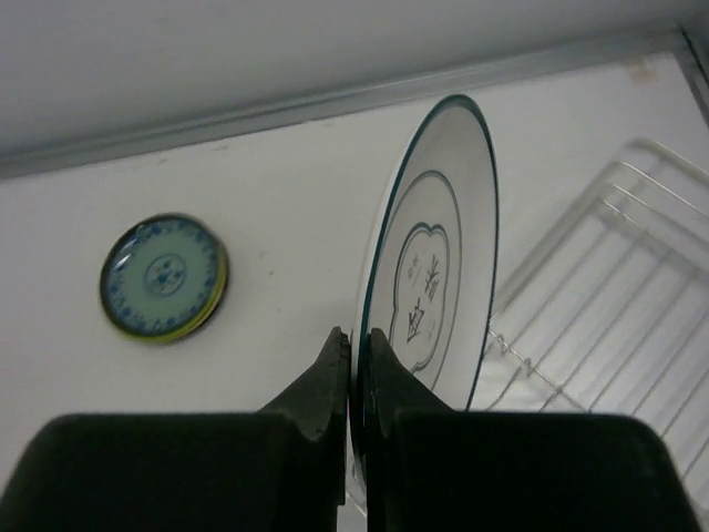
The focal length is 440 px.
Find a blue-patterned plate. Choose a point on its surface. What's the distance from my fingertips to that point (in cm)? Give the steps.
Where the fingertips would meet: at (353, 337), depth ≈ 14.9 cm
Blue-patterned plate: at (166, 270), depth ≈ 50.3 cm
Ahead = object depth − fingertip depth = 50.3 − 14.9 = 35.4 cm
Right of the fingertips ≈ -22.2 cm
Down from the fingertips ≈ -2.1 cm
Distance = √(ahead² + right² + down²) = √(35.4² + (-22.2)² + (-2.1)²) = 41.8 cm
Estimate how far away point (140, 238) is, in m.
0.52
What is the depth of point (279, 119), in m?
0.60
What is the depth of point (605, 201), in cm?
49.7
